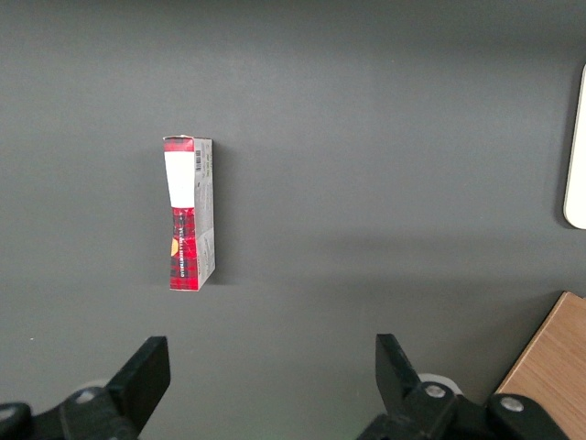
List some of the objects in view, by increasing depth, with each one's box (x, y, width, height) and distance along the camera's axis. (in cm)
1. red plaid box: [164, 136, 51, 155], 44.1 cm
2. brown wooden board: [497, 292, 89, 148], 54.9 cm

